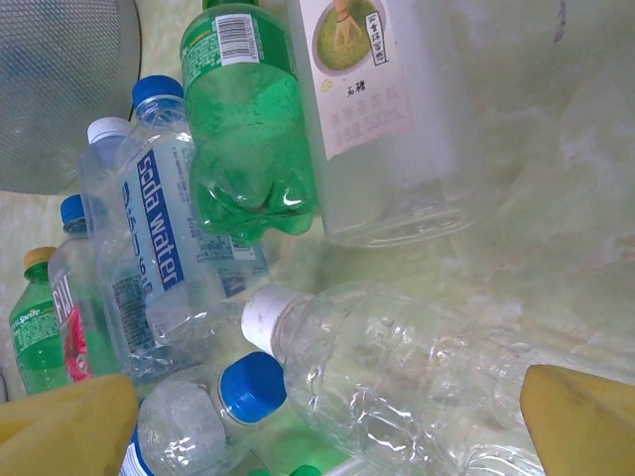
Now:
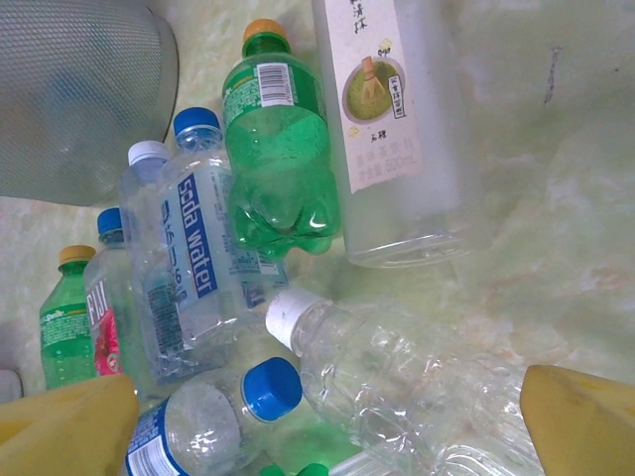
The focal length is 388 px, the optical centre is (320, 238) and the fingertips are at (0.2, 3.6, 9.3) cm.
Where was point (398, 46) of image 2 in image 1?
out of view
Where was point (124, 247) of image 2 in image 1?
[87, 236]
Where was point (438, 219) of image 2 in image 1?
[431, 186]
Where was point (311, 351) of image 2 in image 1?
[293, 354]
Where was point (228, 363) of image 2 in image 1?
[209, 358]
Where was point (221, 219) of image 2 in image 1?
[186, 200]
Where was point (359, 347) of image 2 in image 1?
[349, 341]
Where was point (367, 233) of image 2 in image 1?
[348, 207]
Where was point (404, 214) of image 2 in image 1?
[390, 182]
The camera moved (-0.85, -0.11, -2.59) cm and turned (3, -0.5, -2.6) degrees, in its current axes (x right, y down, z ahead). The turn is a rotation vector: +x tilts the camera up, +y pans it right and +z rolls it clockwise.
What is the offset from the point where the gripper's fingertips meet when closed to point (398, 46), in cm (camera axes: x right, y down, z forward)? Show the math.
Match in image 1: out of view, so can't triangulate
Depth by eye ≈ 16.0 cm
Right of the camera = (x − centre x) × depth / focal length = (398 − 320) × 16.0 / 388 = 3.2 cm
Down from the camera = (y − centre y) × depth / focal length = (46 − 238) × 16.0 / 388 = -7.9 cm
From the fingertips = (right, down, depth) − fingertips = (3.2, -7.9, 16.0) − (0.2, 3.6, 9.3) = (3.0, -11.5, 6.7) cm
Would the fingertips close on that exact spot? no
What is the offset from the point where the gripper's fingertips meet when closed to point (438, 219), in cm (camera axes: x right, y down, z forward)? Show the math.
Match in image 1: (431, 186)
Lens distortion: small
Without the rotation = (431, 186) rotated by (-3, 0.5, 2.6) degrees = (436, 212)
Disparity in y = 212 − 219 = -7 px, too small to triangulate
Depth by eye ≈ 14.2 cm
Right of the camera = (x − centre x) × depth / focal length = (438 − 320) × 14.2 / 388 = 4.3 cm
Down from the camera = (y − centre y) × depth / focal length = (219 − 238) × 14.2 / 388 = -0.7 cm
From the fingertips = (right, down, depth) − fingertips = (4.3, -0.7, 14.2) − (0.2, 3.6, 9.3) = (4.1, -4.3, 4.9) cm
Would the fingertips close on that exact spot? no
